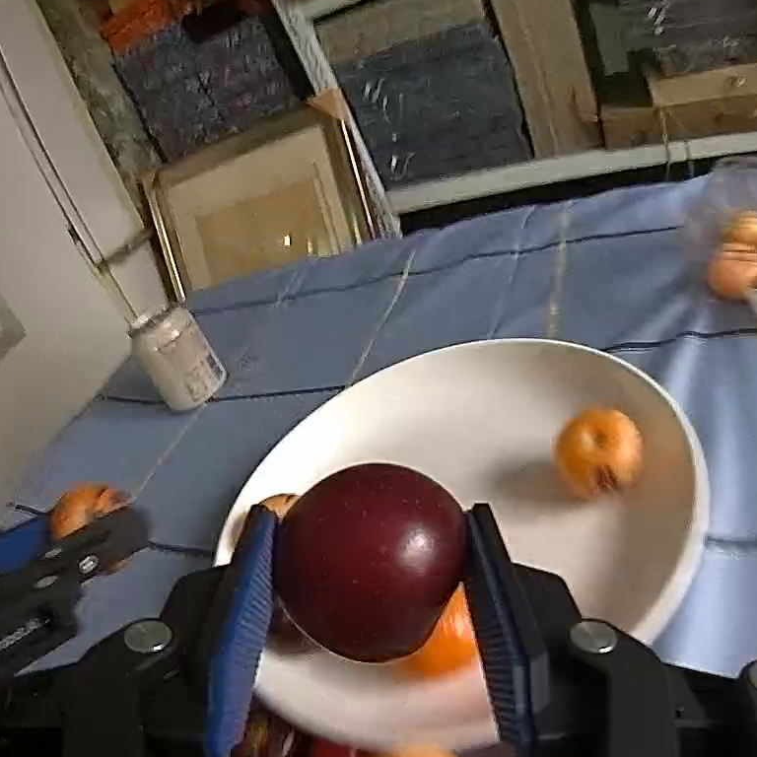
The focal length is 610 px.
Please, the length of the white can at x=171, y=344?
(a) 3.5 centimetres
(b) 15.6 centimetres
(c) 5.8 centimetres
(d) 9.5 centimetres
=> (d) 9.5 centimetres
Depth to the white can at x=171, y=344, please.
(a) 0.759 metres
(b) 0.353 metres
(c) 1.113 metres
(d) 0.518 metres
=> (d) 0.518 metres
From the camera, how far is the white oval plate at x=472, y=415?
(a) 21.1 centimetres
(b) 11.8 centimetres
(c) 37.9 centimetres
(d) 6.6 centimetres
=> (c) 37.9 centimetres
